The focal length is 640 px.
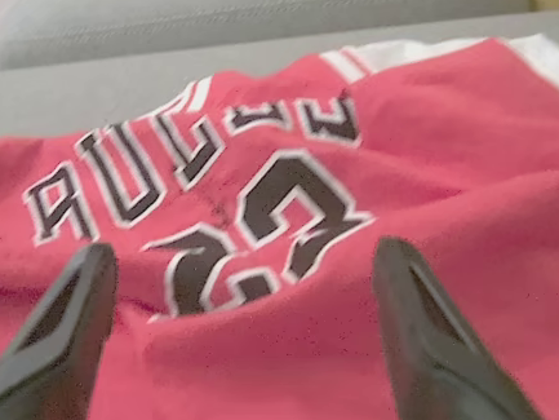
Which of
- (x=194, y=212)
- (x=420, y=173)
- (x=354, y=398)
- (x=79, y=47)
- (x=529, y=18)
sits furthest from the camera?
(x=79, y=47)

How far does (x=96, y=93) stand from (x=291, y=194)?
205 millimetres

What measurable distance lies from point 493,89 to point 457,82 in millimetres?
13

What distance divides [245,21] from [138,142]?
0.354 metres

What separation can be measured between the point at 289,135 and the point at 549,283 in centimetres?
10.9

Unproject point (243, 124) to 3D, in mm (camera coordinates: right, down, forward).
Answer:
(-15, -35, 259)

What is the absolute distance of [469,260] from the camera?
0.189 meters

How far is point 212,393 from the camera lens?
0.616 ft

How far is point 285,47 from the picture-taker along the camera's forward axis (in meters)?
0.436

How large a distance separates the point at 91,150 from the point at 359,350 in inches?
6.38

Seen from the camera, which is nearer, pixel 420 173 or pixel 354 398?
pixel 354 398

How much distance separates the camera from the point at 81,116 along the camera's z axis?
36.9cm

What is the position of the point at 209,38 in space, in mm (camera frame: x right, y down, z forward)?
(-68, -165, 610)

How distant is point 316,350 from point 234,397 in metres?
0.028

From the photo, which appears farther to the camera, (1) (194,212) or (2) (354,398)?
(1) (194,212)

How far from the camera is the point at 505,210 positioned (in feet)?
0.617

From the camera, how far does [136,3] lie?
0.630m

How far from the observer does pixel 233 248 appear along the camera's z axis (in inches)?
9.45

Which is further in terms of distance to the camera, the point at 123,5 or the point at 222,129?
the point at 123,5

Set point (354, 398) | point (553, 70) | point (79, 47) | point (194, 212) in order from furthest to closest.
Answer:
1. point (79, 47)
2. point (553, 70)
3. point (194, 212)
4. point (354, 398)

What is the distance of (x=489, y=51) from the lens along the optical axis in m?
0.249

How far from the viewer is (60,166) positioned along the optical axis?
0.954ft

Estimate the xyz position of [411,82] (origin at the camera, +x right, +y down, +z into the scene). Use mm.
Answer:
(49, -48, 243)
